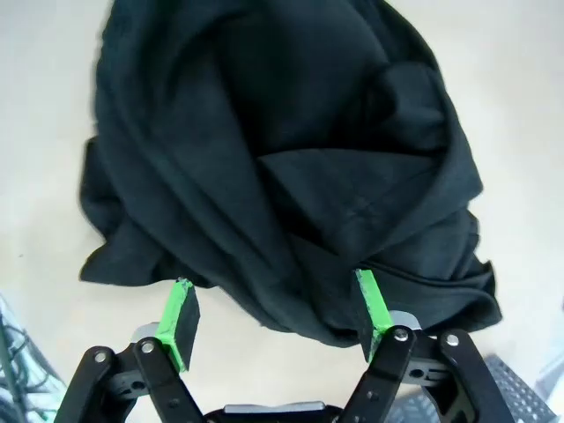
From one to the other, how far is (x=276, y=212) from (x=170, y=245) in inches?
2.48

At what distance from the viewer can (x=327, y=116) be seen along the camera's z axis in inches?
4.80

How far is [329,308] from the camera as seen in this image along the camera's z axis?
0.156 metres

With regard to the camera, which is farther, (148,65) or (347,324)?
(347,324)

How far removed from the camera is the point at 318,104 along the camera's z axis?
0.119 m

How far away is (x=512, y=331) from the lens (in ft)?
0.969

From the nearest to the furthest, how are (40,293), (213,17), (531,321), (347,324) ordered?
(213,17), (347,324), (40,293), (531,321)

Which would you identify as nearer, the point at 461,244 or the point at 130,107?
the point at 130,107

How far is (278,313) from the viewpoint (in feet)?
0.546

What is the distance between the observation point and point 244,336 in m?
0.244

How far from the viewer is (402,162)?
113 millimetres

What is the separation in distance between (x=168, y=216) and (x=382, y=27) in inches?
5.80

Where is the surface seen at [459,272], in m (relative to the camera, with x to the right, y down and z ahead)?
(0.094, 0.028, 0.152)

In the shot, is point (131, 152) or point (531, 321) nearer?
point (131, 152)

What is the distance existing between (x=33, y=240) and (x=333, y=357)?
26.7cm

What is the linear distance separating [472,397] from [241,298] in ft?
0.431

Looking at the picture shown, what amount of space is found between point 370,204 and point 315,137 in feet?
0.112

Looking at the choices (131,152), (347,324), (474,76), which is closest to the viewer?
(131,152)

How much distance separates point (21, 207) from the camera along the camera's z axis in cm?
18.8

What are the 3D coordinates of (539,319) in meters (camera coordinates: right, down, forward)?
(0.325, 0.127, 0.300)

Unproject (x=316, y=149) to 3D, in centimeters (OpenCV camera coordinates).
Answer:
(1.3, -2.7, 12.1)

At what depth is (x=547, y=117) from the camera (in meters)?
0.208

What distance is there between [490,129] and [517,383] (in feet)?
0.881
